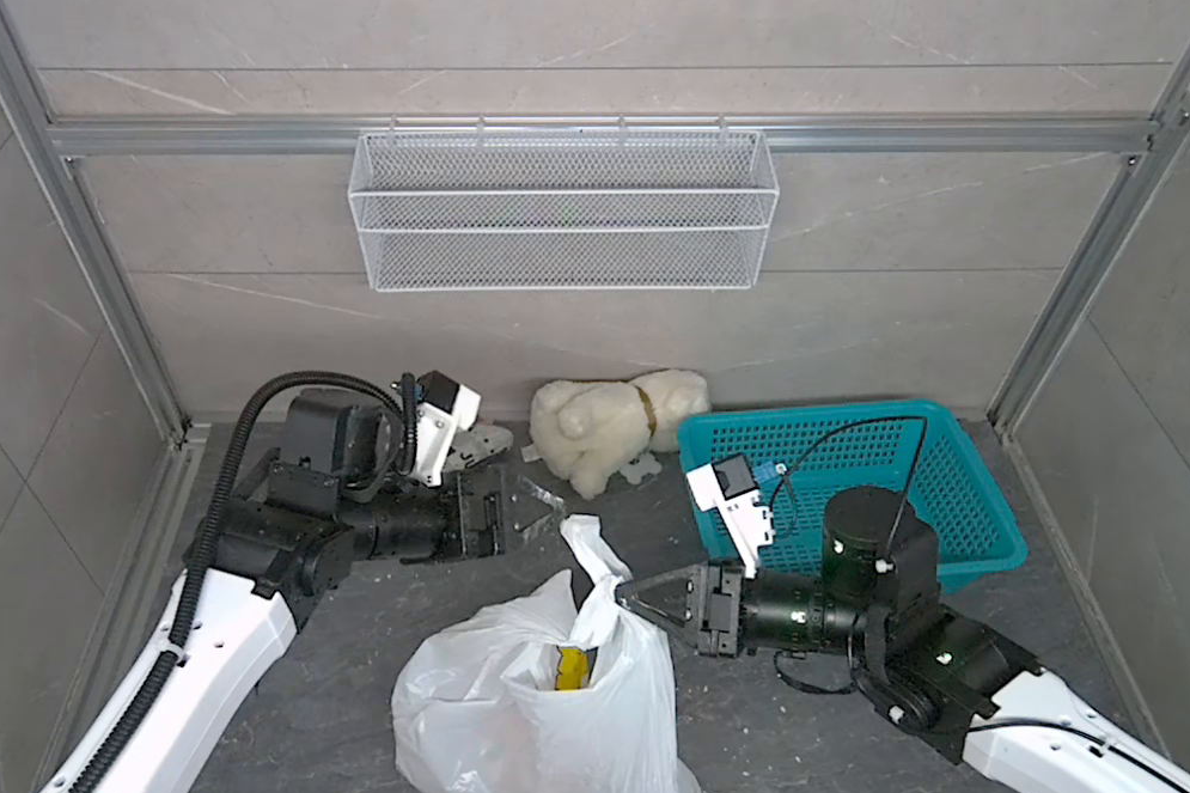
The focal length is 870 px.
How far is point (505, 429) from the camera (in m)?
1.178
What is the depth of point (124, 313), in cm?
109.5
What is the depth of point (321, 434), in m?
0.565
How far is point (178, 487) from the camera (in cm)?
118.8
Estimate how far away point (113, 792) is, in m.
0.432
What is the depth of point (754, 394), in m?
1.227
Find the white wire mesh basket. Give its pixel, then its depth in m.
(600, 224), 0.957 m
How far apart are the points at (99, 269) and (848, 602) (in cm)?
93.3
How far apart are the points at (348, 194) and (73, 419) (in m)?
0.445
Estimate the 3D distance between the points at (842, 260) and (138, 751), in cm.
94.4
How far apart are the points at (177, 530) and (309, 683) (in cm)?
30.5
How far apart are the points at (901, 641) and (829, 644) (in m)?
0.049
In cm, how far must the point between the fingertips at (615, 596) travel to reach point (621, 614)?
1.6
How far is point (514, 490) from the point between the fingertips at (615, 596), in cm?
11.8
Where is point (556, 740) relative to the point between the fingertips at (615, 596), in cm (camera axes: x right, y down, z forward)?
-4.6, 12.1, 2.8
